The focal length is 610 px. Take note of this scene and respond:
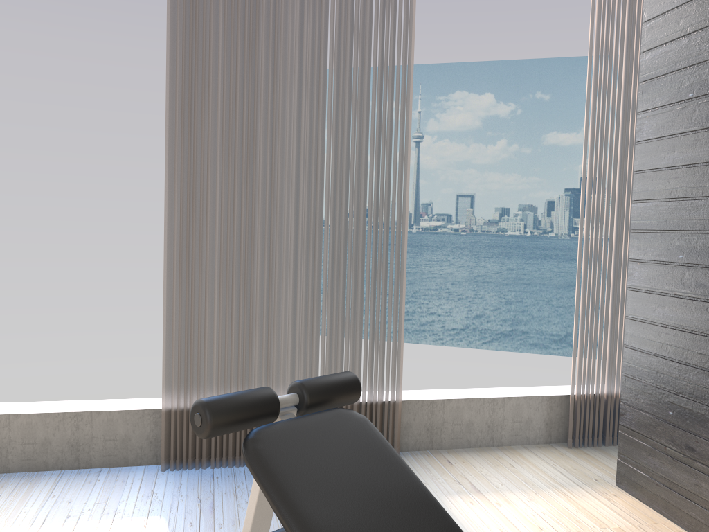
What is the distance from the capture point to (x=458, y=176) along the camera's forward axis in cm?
3175

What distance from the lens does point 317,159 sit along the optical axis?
281 cm

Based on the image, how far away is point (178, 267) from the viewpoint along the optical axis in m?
2.73

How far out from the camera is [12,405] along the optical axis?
278cm

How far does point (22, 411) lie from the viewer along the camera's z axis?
269cm

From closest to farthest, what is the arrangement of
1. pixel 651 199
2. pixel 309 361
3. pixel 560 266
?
pixel 651 199, pixel 309 361, pixel 560 266

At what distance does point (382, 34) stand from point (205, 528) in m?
2.22

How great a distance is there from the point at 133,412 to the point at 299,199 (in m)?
1.22

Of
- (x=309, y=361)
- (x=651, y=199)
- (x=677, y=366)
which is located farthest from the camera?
(x=309, y=361)

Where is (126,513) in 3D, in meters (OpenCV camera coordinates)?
(-0.87, 0.94, 2.34)

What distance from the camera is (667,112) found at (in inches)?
97.1

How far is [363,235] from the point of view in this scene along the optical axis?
9.52 ft

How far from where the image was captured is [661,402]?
8.12 ft

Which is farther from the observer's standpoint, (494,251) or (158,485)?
(494,251)

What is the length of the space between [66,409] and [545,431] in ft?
7.79

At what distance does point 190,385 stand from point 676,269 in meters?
2.09

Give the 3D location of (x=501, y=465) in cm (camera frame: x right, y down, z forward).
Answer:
(70, 95, 293)

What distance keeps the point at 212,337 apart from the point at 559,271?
2978 cm

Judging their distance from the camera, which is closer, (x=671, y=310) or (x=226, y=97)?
(x=671, y=310)

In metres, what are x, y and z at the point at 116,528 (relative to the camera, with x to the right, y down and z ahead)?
(-0.86, 0.95, 2.22)

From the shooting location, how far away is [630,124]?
10.5 feet

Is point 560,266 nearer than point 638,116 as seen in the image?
No

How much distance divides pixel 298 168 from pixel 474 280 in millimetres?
29678
